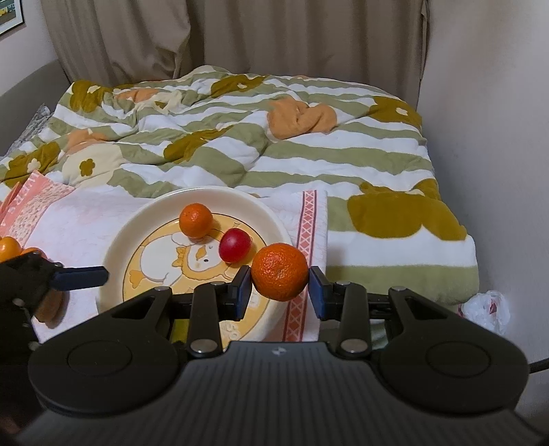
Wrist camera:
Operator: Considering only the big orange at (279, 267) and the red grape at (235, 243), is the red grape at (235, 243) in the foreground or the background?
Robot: the background
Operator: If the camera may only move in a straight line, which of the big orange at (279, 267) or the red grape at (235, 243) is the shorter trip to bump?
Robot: the big orange
